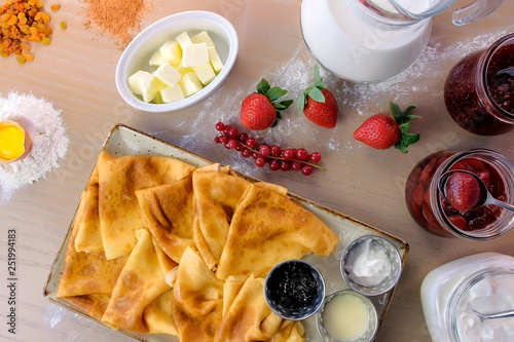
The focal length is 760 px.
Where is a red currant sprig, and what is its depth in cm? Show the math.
Pixel: (267, 151)
Edges: (216, 136), (324, 168)
Apparent span = √((324 - 216)² + (168 - 136)²) = 113 px
Physical span ≈ 10.4 cm
Distance from the camera = focal length × physical span / apparent span = 760 × 10.4 / 113 = 69.9 cm
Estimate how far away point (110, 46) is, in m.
0.738
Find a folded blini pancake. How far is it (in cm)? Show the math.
Pixel: (270, 234)
Edges: (223, 247), (322, 222)
Apparent span = √((322 - 223)² + (247 - 222)²) = 102 px
Physical span ≈ 8.9 cm
Distance from the camera = focal length × physical span / apparent span = 760 × 8.9 / 102 = 66.3 cm
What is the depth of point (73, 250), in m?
0.698
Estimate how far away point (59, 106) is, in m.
0.745
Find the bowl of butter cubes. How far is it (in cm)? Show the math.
Pixel: (177, 62)
Edges: (119, 93), (234, 29)
Apparent span = √((234 - 119)² + (93 - 29)²) = 132 px
Physical span ≈ 12.2 cm
Distance from the camera = focal length × physical span / apparent span = 760 × 12.2 / 132 = 70.2 cm
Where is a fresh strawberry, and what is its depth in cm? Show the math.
Pixel: (388, 129)
Edges: (354, 136), (416, 116)
Apparent span = √((416 - 354)² + (136 - 116)²) = 65 px
Physical span ≈ 5.8 cm
Distance from the camera = focal length × physical span / apparent span = 760 × 5.8 / 65 = 67.8 cm
